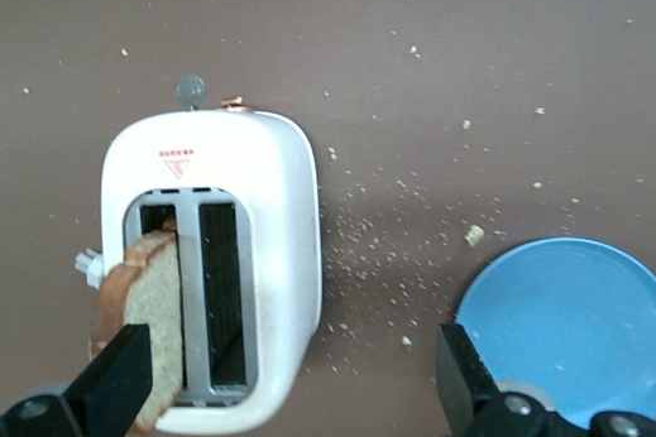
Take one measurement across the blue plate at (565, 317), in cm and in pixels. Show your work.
Actual size ≈ 15.1 cm
Opposite edges: (544, 391), (621, 252)
Size in the image = √((621 − 544)² + (391 − 252)²) = 159 px
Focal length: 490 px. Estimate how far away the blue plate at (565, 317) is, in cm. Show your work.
Distance = focal length × actual size ÷ size in the image = 490 × 15.1 ÷ 159 = 46.5 cm
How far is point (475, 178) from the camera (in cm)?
46.4
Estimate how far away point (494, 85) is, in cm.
46.0
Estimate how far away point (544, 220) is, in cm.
45.9
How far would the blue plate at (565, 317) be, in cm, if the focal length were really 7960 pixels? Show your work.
Distance = focal length × actual size ÷ size in the image = 7960 × 15.1 ÷ 159 = 755.9 cm
